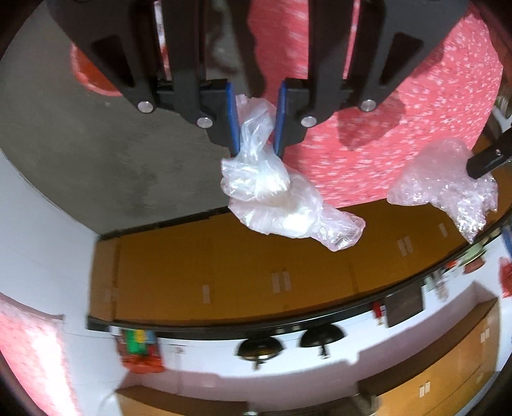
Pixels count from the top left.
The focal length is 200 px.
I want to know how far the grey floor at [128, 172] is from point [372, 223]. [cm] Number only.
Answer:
139.5
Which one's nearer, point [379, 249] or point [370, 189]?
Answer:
point [370, 189]
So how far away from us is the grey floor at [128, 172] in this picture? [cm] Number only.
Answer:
86.6
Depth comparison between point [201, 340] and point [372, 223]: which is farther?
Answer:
point [201, 340]
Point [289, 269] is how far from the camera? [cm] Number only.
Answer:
97.9
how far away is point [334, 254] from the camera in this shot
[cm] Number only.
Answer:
97.2
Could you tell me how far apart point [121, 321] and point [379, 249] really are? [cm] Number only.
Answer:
170.1
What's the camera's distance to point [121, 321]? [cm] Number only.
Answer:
92.2
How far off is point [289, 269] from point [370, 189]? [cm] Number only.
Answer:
69.8
